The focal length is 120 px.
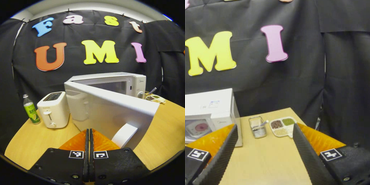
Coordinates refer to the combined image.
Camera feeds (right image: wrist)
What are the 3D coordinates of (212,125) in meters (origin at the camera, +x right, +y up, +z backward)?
(-0.262, -0.167, -0.399)

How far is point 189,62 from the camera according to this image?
1.977ft

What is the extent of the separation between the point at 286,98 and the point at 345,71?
0.554 metres

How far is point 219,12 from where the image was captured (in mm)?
534

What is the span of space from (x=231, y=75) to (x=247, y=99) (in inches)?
9.54

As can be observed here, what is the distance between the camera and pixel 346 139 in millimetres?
838

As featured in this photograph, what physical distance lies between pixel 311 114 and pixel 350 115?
459 millimetres

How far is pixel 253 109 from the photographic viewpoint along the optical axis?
910mm

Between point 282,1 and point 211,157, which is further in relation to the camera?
point 282,1

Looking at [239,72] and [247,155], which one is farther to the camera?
[239,72]

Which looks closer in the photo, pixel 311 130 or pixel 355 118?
pixel 311 130

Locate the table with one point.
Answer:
(264,168)

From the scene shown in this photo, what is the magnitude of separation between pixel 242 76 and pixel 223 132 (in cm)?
71.3

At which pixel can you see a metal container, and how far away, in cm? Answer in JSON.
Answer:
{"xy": [256, 127], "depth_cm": 62.2}

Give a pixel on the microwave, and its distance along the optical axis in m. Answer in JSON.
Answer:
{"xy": [199, 107], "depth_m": 0.437}

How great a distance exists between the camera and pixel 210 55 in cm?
64.7

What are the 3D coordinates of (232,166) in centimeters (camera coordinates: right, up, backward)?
(-17.9, -38.5, -38.2)

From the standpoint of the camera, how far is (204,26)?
0.541 m

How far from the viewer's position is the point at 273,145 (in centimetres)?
52.1

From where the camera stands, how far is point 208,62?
656 millimetres
